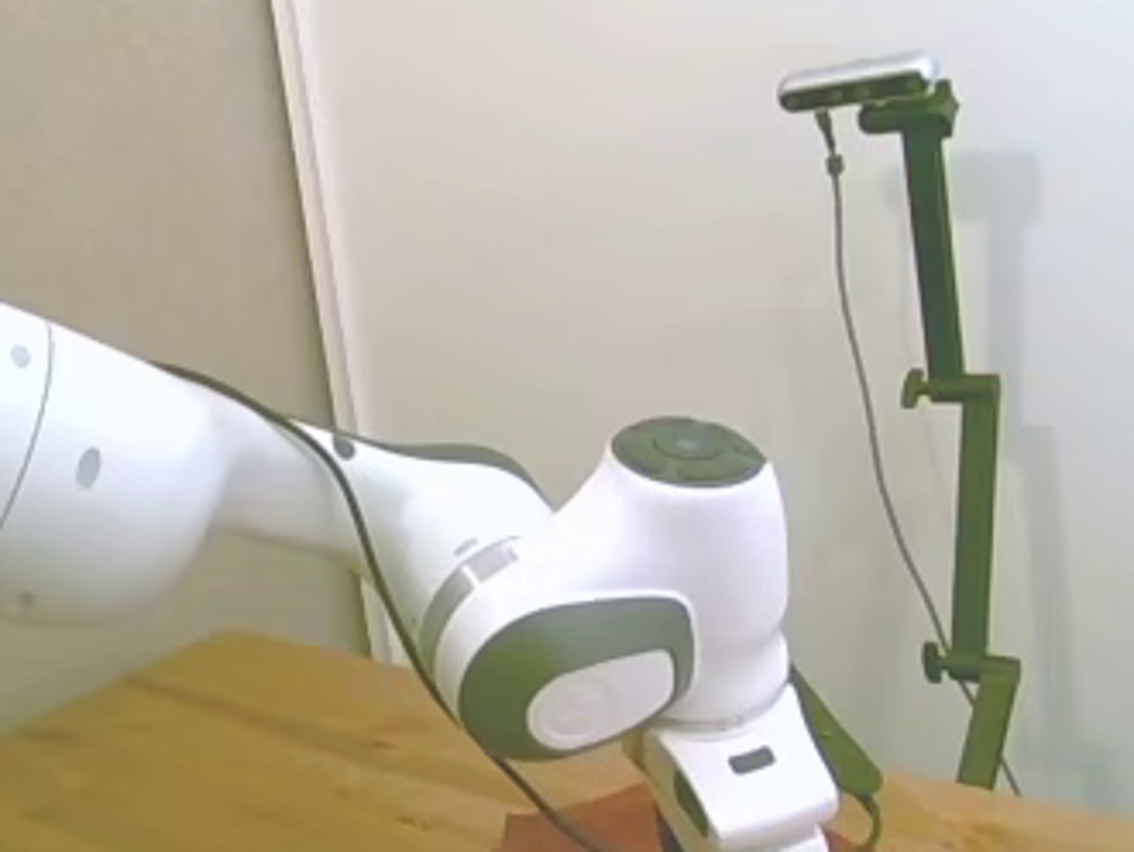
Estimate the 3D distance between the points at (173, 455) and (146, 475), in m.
0.015
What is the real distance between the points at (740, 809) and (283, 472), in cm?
25.8
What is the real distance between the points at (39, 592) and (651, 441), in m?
0.275
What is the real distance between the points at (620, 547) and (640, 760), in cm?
14.6
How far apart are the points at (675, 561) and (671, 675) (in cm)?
5.0
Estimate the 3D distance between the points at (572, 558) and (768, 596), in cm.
9.6
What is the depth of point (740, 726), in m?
0.633
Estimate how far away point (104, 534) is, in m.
0.454
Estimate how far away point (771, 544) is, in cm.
59.4
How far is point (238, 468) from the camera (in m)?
0.578
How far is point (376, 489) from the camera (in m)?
0.641
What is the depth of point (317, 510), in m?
0.627
